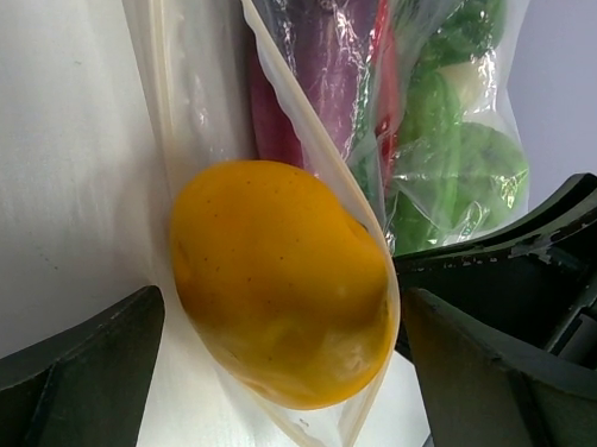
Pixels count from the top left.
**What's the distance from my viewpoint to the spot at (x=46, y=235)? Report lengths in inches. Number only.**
4.8

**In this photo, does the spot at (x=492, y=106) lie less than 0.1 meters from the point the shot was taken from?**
no

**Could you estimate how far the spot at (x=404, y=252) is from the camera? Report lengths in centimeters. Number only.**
25.9

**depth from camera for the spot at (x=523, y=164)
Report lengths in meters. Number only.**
0.296

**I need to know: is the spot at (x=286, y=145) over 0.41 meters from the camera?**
no

